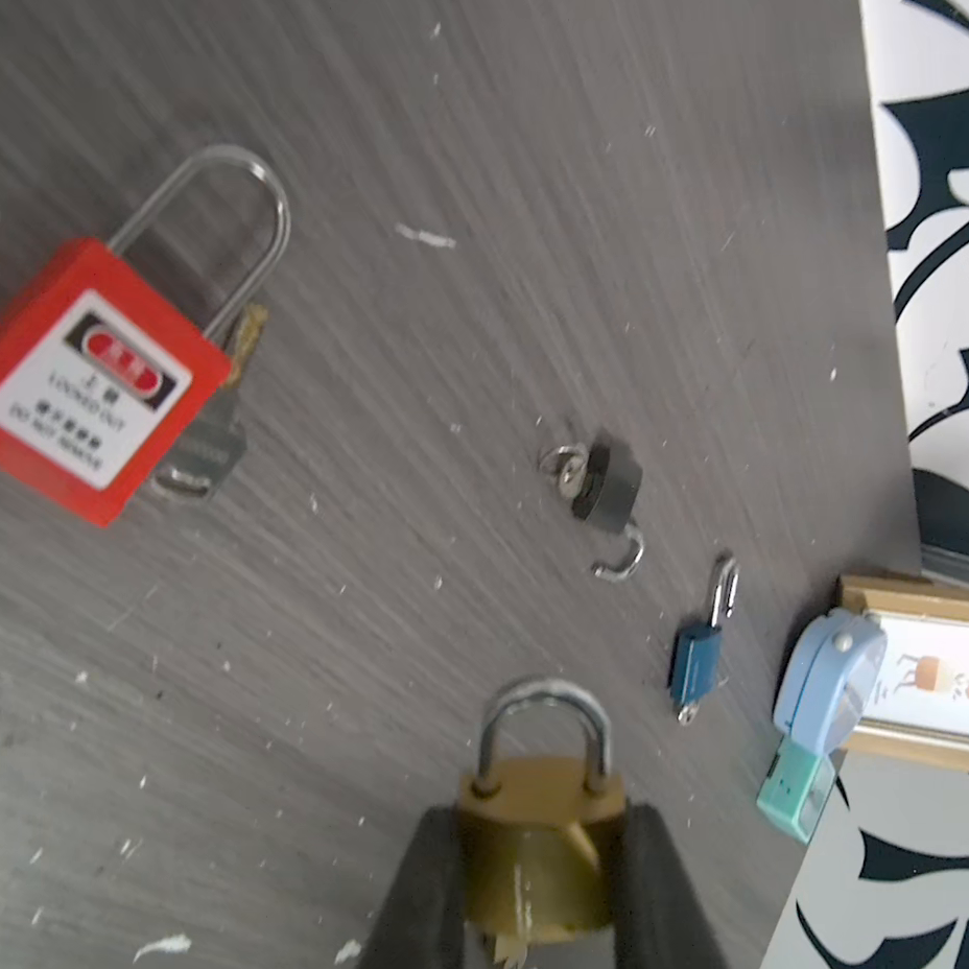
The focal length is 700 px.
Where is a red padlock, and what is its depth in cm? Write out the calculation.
Location: (87, 378)
Edge pixels: (7, 471), (258, 157)
Size in the image = sqrt((258 - 7)^2 + (471 - 157)^2) = 402 px
Actual size: about 8.9 cm
Distance = focal length * actual size / size in the image = 700 * 8.9 / 402 = 15.5 cm
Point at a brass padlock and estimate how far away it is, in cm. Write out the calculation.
Location: (540, 804)
Edge pixels: (460, 831), (622, 818)
Size in the image = sqrt((622 - 460)^2 + (831 - 818)^2) = 163 px
Actual size: about 2.0 cm
Distance = focal length * actual size / size in the image = 700 * 2.0 / 163 = 8.6 cm
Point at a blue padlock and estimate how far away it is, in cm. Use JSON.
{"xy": [692, 674], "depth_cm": 39.1}
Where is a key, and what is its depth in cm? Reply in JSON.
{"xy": [206, 451], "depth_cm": 18.6}
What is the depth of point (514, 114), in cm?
24.3
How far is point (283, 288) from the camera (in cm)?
19.5
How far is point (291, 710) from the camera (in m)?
0.222
